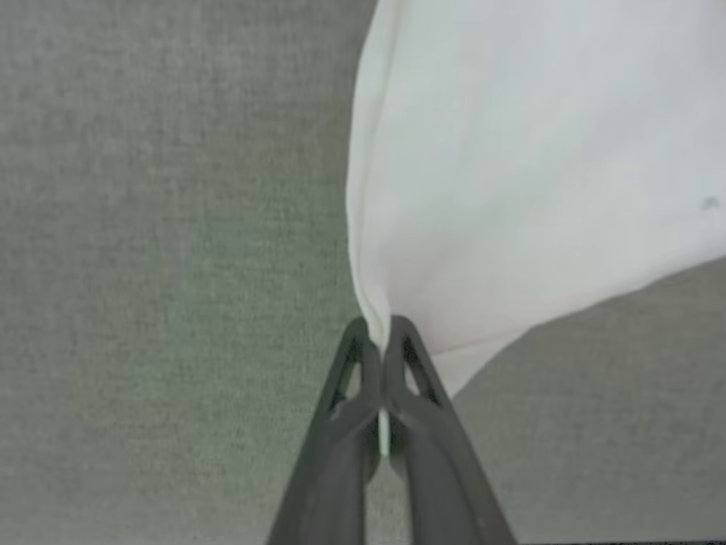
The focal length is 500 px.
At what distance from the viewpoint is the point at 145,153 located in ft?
0.381

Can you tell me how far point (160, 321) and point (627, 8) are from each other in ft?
0.426

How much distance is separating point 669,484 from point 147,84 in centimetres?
18.2

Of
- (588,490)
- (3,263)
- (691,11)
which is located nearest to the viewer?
(691,11)

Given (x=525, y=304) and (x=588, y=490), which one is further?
(x=588, y=490)

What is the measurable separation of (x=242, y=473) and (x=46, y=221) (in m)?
0.086

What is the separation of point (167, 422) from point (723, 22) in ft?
0.551

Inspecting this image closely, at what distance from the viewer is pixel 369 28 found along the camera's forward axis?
0.353 feet

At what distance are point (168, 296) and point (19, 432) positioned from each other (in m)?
0.065

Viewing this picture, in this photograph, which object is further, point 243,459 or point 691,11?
point 243,459

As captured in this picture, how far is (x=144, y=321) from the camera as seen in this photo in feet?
0.423

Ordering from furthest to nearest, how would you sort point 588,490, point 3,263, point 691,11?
point 588,490, point 3,263, point 691,11

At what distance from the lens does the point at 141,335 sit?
13.0 cm

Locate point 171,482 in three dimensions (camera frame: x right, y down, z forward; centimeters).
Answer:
(-5.7, 6.3, 14.8)

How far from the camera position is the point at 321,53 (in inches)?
4.30

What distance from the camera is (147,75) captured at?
112 mm

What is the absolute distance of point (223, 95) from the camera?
11.2 cm

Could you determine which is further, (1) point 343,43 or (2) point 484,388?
(2) point 484,388

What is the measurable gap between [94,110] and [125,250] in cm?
3.2

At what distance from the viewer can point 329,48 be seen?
109 mm

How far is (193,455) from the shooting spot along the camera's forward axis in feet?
0.472

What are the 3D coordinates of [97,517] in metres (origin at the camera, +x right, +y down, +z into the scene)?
(-0.083, 0.077, 0.154)

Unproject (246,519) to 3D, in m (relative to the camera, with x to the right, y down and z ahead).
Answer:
(-0.036, 0.077, 0.153)
